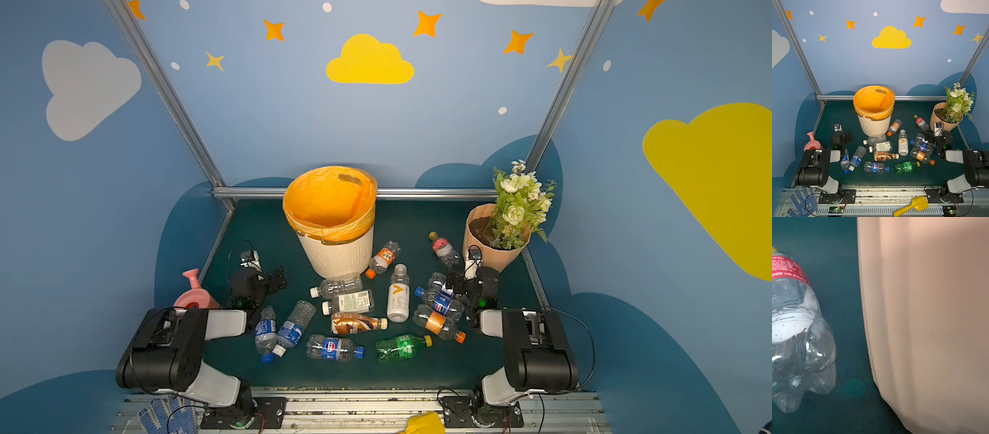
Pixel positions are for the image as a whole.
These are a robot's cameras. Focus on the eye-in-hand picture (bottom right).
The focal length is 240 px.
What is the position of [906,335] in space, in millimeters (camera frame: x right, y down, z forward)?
(10, 4, 109)

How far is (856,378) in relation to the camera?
0.191 meters

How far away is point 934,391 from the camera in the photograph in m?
0.124

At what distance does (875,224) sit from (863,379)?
12.6 centimetres

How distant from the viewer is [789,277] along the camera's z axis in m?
0.159

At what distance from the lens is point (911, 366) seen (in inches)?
4.80

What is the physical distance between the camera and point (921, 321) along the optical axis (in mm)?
96

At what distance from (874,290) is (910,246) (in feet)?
0.115

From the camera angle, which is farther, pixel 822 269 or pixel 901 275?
pixel 822 269

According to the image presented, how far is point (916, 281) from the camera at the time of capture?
85 millimetres

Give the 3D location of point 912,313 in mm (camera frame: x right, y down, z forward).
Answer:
(11, -4, 97)

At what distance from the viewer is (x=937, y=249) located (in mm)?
70

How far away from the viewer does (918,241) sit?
0.240ft

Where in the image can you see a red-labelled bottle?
(782, 326)

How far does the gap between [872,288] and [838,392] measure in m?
0.098

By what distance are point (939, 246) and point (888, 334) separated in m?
0.055
